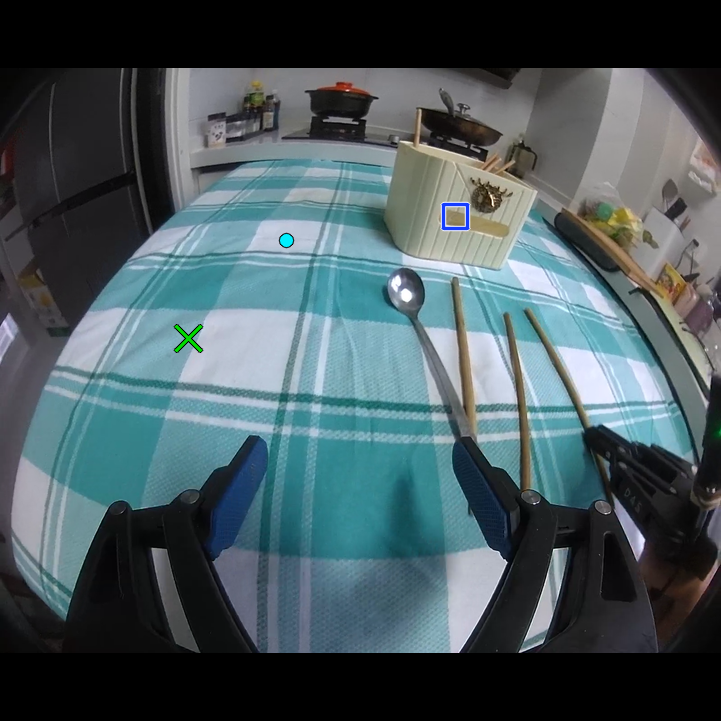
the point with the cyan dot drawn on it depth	29 cm
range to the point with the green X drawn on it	19 cm
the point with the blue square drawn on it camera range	25 cm
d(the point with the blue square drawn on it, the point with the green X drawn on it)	28 cm
